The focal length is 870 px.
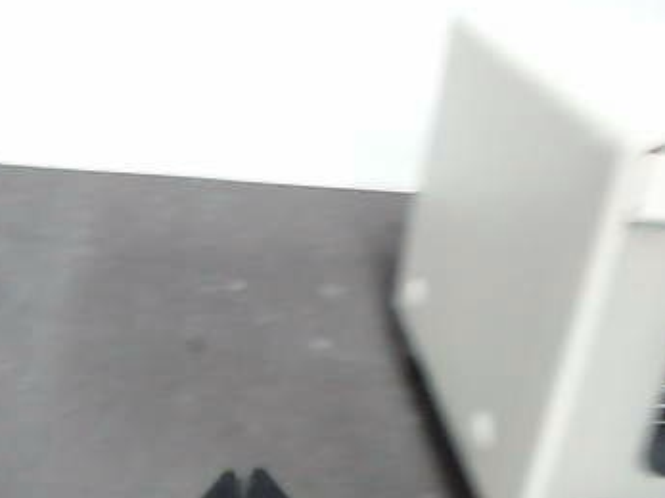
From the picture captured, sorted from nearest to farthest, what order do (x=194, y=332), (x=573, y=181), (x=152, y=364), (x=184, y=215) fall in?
1. (x=573, y=181)
2. (x=152, y=364)
3. (x=194, y=332)
4. (x=184, y=215)

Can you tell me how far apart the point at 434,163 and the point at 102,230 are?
11.06 inches

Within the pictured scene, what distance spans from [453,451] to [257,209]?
0.320 meters

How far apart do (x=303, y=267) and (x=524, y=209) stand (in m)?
0.296

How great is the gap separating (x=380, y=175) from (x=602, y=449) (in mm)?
473

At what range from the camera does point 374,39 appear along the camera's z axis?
0.721 metres

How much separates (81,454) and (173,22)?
402 millimetres

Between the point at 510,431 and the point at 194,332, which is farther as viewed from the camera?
the point at 194,332

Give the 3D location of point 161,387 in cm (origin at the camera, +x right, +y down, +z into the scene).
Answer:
(-9.3, 7.6, 46.6)

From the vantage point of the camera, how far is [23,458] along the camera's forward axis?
39.6cm

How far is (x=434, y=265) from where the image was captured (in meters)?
0.461

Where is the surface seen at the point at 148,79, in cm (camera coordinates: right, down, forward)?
(-15.1, -14.0, 71.0)

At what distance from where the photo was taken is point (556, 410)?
32.3 centimetres

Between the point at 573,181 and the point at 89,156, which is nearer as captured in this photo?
the point at 573,181

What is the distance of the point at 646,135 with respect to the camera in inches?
11.08

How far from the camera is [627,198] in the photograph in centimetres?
28.8

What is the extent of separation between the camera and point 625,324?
310mm

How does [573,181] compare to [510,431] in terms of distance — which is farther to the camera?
[510,431]

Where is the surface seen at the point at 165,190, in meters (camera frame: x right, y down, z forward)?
(-0.141, -0.050, 0.728)

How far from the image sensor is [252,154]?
0.754m

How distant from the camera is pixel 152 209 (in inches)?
27.01

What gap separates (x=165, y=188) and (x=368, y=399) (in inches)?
12.78

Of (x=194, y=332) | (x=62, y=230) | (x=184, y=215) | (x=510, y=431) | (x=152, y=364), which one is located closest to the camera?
(x=510, y=431)
